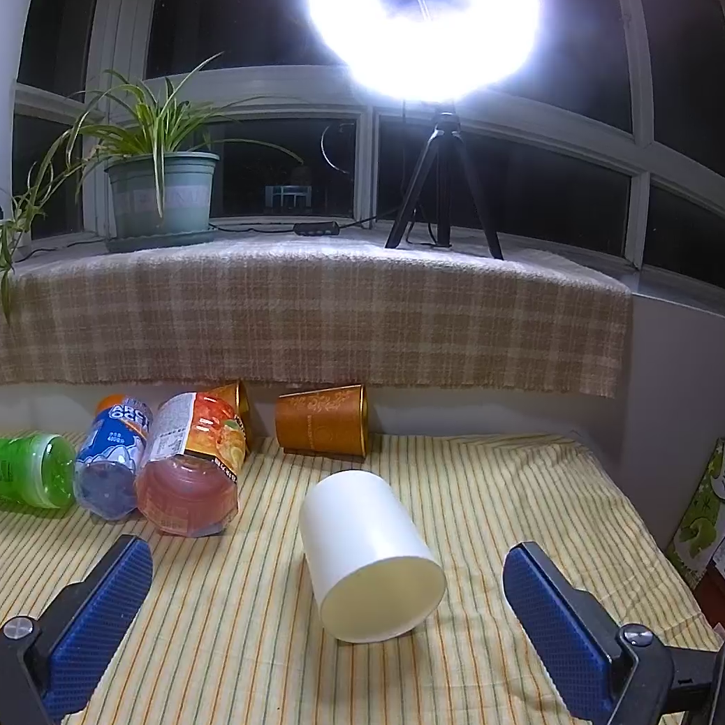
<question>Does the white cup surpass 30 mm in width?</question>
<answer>yes</answer>
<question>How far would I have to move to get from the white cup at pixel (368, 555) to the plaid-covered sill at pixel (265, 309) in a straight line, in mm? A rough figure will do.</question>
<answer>265 mm</answer>
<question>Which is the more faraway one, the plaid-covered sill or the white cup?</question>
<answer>the plaid-covered sill</answer>
